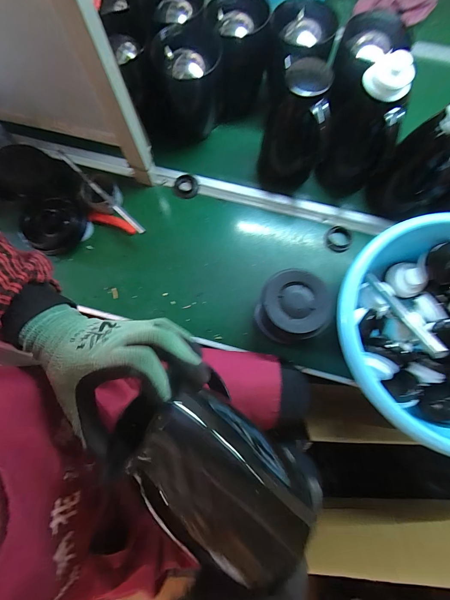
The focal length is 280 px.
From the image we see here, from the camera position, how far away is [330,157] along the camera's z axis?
1.849ft

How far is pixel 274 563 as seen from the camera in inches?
10.14

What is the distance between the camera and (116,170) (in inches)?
26.51

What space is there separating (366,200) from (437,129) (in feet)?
0.57

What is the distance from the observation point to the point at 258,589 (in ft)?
0.83

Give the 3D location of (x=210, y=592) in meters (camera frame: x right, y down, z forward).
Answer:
(-0.014, 0.278, 0.265)

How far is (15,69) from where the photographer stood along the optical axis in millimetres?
514

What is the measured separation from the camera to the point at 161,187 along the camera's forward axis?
664 mm

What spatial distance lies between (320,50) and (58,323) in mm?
638

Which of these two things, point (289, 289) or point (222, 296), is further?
point (222, 296)

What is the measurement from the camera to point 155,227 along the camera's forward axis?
63.7cm

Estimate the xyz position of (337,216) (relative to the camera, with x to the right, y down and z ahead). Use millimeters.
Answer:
(259, -192, 643)

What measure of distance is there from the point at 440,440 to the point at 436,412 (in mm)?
150

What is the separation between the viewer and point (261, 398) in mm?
454

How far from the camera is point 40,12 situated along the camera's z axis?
1.223 feet

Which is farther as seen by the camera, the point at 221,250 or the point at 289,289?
the point at 221,250

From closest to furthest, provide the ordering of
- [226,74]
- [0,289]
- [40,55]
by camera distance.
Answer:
[0,289], [40,55], [226,74]

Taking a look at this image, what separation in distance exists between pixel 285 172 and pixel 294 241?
16.8 centimetres

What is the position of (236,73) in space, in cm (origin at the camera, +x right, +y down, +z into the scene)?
(2.6, -52.6, 64.7)

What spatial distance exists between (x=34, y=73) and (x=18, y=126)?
0.23 m

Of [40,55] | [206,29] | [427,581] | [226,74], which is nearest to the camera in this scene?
[427,581]

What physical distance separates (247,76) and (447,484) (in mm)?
1003
